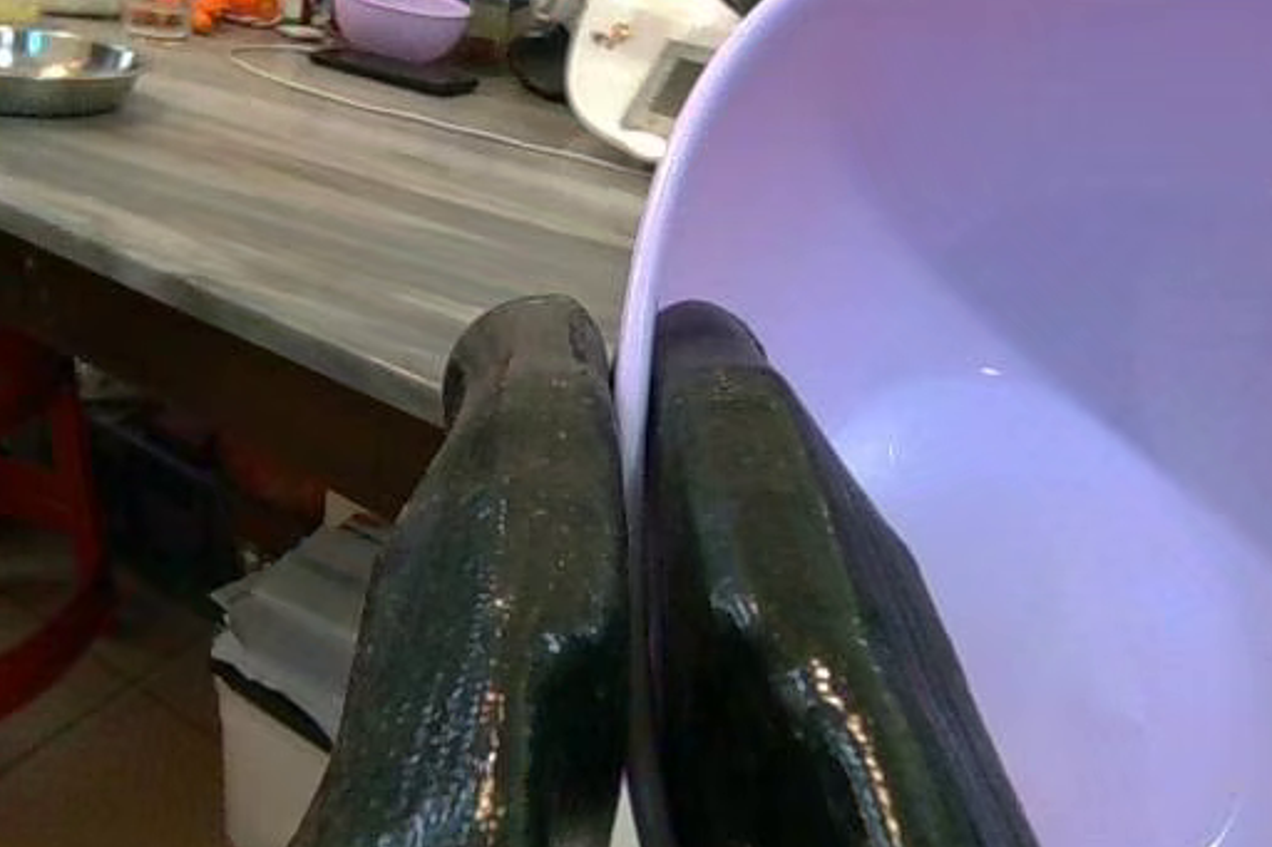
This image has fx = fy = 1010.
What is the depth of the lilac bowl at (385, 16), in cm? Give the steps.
Physical size ≈ 12.4 cm
Opposite edges: (334, 4), (460, 35)
Apparent size = √((460 − 334)² + (35 − 4)²) = 130 px
Depth = focal length × physical size / apparent size = 1010 × 12.4 / 130 = 96.3 cm
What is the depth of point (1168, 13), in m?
0.12
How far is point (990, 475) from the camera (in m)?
0.13
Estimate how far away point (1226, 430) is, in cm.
13.4
